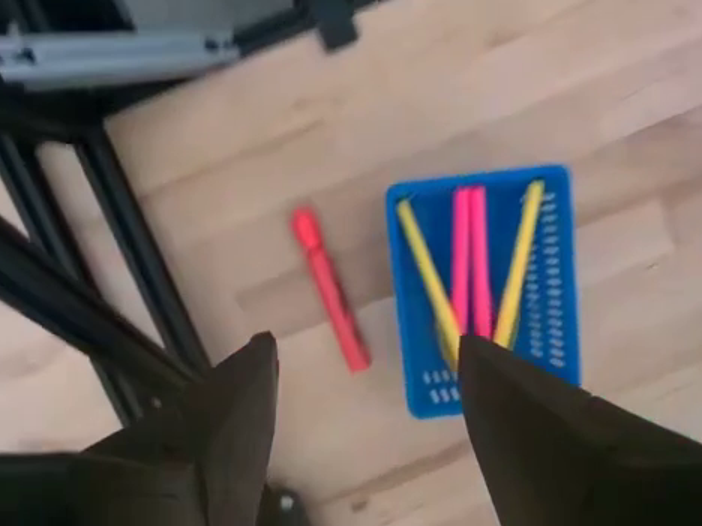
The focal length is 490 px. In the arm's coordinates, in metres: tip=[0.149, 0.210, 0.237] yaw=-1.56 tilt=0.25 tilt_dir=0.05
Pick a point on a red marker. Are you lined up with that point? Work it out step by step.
Red marker: pixel (330, 288)
Where the gripper would land: (343, 260)
Offset right in the picture ≈ -0.009 m
Offset up in the picture ≈ -0.018 m
Picture right, in the arm's axes = (cos(yaw), sin(yaw)) = (cos(-1.56), sin(-1.56)) = (0.011, -1.000)
Picture up, in the arm's axes = (-sin(yaw), cos(yaw)) = (1.000, 0.011)
Move = offset right × picture right + offset up × picture up = -0.009 × (0.011, -1.000) + (-0.018) × (1.000, 0.011) = (-0.018, 0.009) m
New position = tip + move = (0.149, 0.210) + (-0.018, 0.009) = (0.131, 0.219) m
Length of the move = √((-0.018)² + 0.009²) = 0.02012 m
Lined up (within 0.02 m)? 0.02012 ≥ 0.02, so no
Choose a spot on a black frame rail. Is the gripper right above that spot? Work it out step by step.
Black frame rail: pixel (135, 257)
Where the gripper would land: (343, 260)
Offset right in the picture ≈ -0.145 m
Offset up in the picture ≈ 0.004 m
Picture right, in the arm's axes = (cos(yaw), sin(yaw)) = (cos(-1.56), sin(-1.56)) = (0.011, -1.000)
Picture up, in the arm's axes = (-sin(yaw), cos(yaw)) = (1.000, 0.011)
Move = offset right × picture right + offset up × picture up = -0.145 × (0.011, -1.000) + 0.004 × (1.000, 0.011) = (0.002, 0.145) m
New position = tip + move = (0.149, 0.210) + (0.002, 0.145) = (0.151, 0.355) m
Length of the move = √(0.002² + 0.145²) = 0.145 m
Lined up (within 0.02 m)? 0.145 ≥ 0.02, so no
